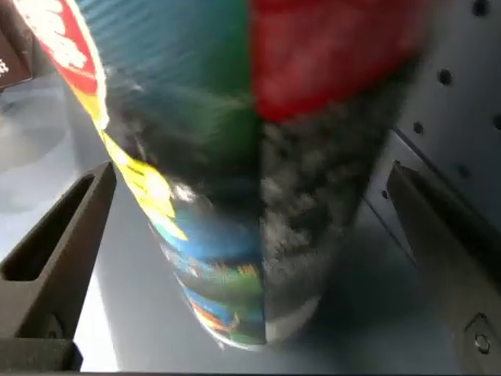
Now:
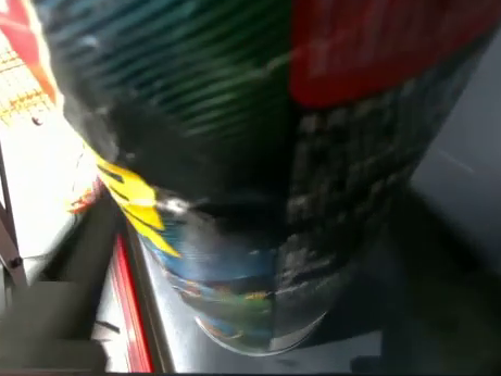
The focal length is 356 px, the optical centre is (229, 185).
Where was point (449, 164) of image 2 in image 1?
hidden
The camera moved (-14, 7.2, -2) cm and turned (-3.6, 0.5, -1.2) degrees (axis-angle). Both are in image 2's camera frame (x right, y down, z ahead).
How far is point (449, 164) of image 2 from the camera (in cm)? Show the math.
In image 1: hidden, so can't triangulate
Estimated depth ≈ 21.2 cm
